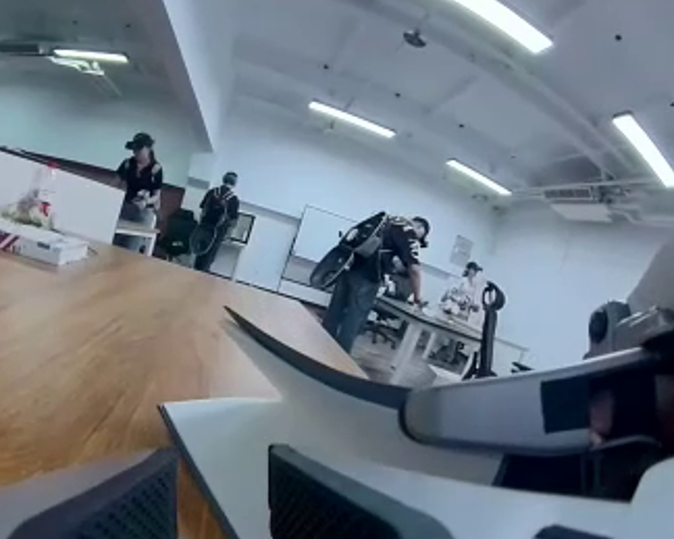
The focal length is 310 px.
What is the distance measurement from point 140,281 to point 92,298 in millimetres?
197

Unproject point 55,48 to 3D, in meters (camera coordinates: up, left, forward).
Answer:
(3.185, 3.409, 2.611)

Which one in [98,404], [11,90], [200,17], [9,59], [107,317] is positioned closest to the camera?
[98,404]

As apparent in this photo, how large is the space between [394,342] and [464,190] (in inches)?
122.69

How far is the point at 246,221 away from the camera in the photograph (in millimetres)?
4492

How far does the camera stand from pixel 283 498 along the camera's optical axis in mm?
83

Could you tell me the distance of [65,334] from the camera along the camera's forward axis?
0.231 m

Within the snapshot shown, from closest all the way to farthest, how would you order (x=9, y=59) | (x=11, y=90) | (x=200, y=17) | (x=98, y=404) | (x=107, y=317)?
1. (x=98, y=404)
2. (x=107, y=317)
3. (x=200, y=17)
4. (x=9, y=59)
5. (x=11, y=90)

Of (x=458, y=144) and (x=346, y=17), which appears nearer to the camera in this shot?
(x=346, y=17)

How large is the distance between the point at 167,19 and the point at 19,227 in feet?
6.165

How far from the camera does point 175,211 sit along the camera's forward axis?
176.69 inches

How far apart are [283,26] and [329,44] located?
57.4 centimetres

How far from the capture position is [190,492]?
142 mm

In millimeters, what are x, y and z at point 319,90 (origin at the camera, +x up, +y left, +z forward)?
(2526, 121, 4274)

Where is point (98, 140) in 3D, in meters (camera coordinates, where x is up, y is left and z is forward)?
(2.226, 3.616, 3.879)

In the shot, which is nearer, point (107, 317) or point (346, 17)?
point (107, 317)

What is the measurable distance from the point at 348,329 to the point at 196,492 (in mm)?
2714

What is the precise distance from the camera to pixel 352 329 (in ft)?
9.295

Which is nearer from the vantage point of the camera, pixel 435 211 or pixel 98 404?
pixel 98 404

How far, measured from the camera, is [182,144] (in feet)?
14.543

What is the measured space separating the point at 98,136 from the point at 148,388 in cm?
557.2

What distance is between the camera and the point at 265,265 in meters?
5.082

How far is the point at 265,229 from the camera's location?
5.038 m
